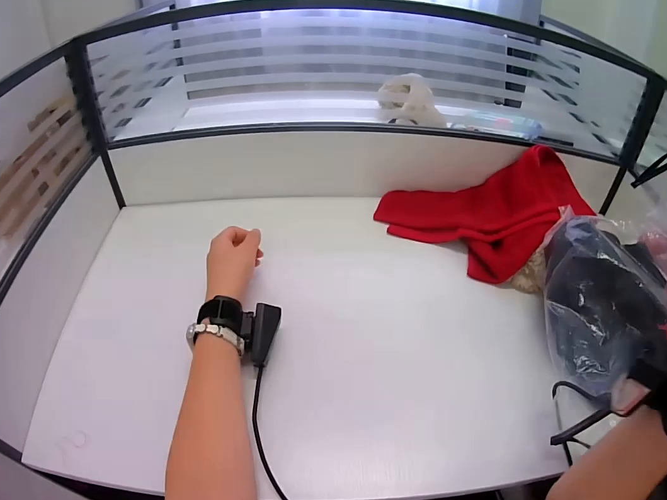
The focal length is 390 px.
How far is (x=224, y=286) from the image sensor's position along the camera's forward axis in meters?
0.437

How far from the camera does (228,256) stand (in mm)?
469

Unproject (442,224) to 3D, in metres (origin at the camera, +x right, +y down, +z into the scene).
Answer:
(0.172, -0.043, 0.596)

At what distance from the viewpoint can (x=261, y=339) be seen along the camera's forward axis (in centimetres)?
41.8

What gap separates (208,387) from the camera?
0.347 metres

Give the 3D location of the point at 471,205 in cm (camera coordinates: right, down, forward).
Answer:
(22.3, -7.6, 60.2)

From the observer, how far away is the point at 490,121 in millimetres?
816

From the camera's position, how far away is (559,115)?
2.783 ft

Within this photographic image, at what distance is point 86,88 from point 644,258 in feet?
2.888

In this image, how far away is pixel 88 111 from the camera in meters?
0.522

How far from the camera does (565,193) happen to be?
56.4cm

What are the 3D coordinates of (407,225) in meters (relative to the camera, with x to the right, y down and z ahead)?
(0.118, -0.040, 0.613)

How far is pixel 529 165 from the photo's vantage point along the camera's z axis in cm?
59.0
